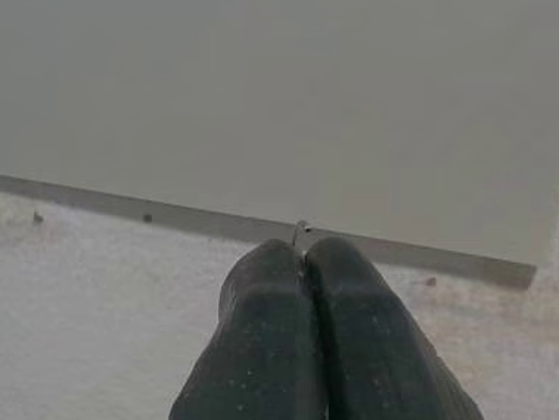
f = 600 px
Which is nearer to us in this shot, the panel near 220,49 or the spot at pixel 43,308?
the panel near 220,49

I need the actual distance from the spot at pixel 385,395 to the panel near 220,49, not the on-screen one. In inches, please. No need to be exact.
6 in

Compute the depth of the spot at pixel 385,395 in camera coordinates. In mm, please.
61 mm

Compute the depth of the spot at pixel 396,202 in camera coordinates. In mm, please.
207 mm

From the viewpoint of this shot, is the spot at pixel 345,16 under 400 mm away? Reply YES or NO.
YES

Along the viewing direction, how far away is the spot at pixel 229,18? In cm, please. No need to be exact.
20 cm

